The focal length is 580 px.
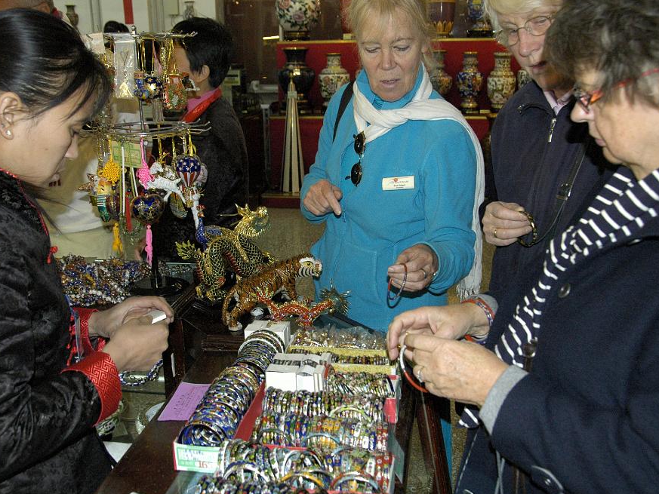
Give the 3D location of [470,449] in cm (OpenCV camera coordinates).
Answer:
(32, 45, 131)

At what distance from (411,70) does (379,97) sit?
142 millimetres

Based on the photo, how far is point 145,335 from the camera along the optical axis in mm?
1366

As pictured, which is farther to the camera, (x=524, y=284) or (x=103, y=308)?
(x=103, y=308)

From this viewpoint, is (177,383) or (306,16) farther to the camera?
(306,16)

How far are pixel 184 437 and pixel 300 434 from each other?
0.77 ft

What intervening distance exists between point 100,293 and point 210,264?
1.80 ft

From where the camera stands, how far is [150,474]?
3.82ft

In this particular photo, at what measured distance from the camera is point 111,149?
198 cm

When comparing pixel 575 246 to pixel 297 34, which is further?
pixel 297 34

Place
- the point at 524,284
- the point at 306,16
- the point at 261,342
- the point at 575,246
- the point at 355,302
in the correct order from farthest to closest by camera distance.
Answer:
the point at 306,16, the point at 355,302, the point at 261,342, the point at 524,284, the point at 575,246

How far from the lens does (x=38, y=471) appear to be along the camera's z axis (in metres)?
1.19

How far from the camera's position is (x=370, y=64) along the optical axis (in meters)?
1.92

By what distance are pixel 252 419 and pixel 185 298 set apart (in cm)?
87

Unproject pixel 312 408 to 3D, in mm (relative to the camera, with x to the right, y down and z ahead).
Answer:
(-38, 348, 1249)

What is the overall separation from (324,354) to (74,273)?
1.34 meters

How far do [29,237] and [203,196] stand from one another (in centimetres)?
150

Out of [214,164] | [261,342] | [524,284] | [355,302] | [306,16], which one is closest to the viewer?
[524,284]

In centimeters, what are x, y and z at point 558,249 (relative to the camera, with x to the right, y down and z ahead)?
(42, 0, 108)

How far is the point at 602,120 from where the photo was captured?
0.97 m

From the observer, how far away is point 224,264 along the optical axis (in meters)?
2.06

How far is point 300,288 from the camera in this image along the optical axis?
4.29 m

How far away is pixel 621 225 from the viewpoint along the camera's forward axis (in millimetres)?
967
